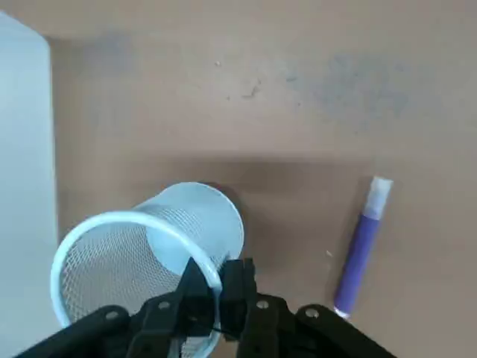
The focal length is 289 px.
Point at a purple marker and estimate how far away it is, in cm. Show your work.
Position in the image: (361, 249)
Edge pixels: (350, 243), (370, 249)
Size in the image = sqrt((370 - 350)^2 + (249 - 243)^2) = 21 px
Actual size: about 1.8 cm
Distance from the camera = focal length * actual size / size in the image = 289 * 1.8 / 21 = 24.8 cm
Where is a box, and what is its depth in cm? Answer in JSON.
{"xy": [27, 150], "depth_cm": 25.0}
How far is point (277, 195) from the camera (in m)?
0.254
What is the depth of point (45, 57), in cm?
23.5
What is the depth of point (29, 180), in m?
0.255
